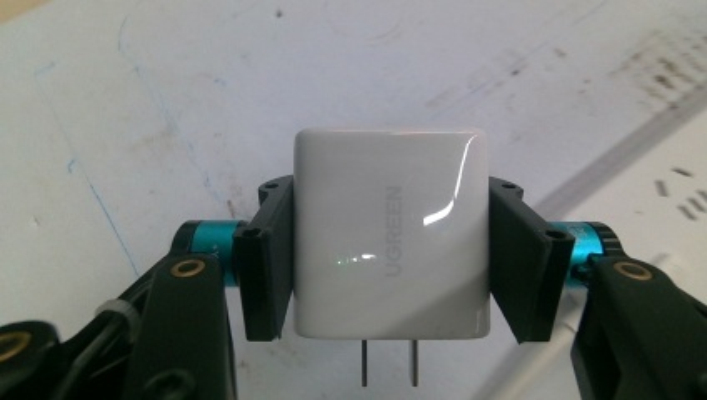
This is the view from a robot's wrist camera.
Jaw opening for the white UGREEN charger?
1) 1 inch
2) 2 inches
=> 2) 2 inches
